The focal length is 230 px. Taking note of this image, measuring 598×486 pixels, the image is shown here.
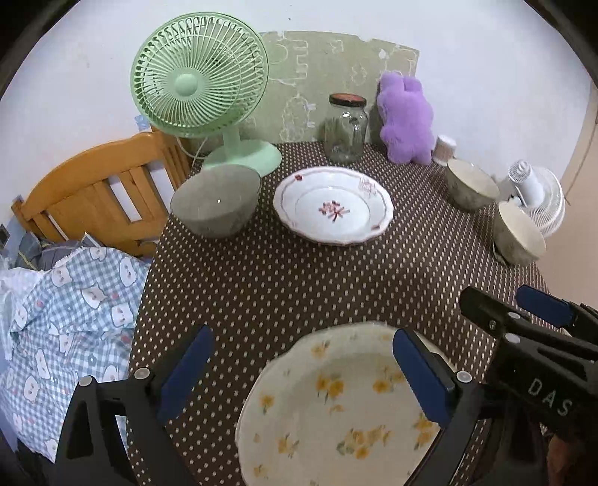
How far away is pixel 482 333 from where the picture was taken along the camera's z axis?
220mm

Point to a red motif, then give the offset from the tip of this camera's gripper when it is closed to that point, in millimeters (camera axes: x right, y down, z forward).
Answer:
(333, 209), offset (49, -111, 210)

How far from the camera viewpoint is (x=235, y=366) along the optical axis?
21.1 centimetres

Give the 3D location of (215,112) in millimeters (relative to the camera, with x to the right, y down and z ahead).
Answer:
(-120, -206, 255)

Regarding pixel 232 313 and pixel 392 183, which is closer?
pixel 232 313

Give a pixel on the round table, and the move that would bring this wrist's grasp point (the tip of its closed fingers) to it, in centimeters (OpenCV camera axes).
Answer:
(292, 284), offset (-1.1, -0.6, 14.1)

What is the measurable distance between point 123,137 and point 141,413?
63.5cm

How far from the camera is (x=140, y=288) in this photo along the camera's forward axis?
1.778 feet

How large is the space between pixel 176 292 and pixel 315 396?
20.7 centimetres

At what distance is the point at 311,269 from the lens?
0.284m

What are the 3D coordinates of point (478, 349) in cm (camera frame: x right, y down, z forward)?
(22.2, 11.2, 20.8)

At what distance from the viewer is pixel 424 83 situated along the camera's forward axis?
0.379 metres

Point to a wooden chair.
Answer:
(93, 191)

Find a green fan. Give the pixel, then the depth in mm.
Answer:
(202, 86), 213 mm

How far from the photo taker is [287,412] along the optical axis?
0.167 m

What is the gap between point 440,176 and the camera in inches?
17.00

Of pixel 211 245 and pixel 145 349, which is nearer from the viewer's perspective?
pixel 145 349

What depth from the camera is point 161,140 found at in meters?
0.409

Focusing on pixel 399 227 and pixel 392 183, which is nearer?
pixel 399 227

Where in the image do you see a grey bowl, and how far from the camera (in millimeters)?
[217, 202], 317 millimeters

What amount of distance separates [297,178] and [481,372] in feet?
1.265

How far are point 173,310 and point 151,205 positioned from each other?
477 millimetres

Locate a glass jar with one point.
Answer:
(346, 129)
